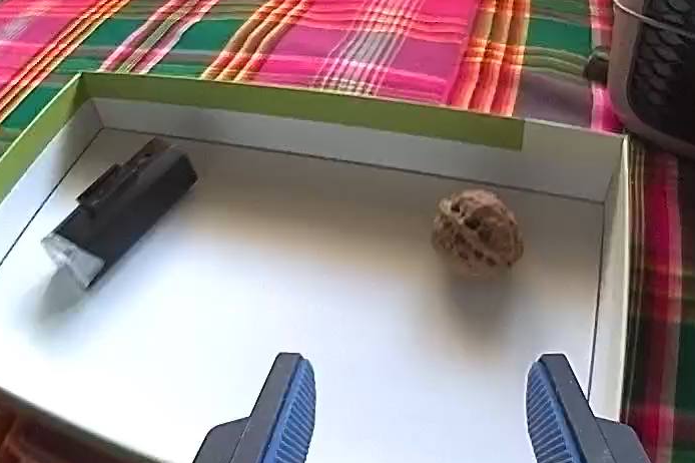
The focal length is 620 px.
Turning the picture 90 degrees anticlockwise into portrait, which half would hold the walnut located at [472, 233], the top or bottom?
top
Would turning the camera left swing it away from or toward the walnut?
away from
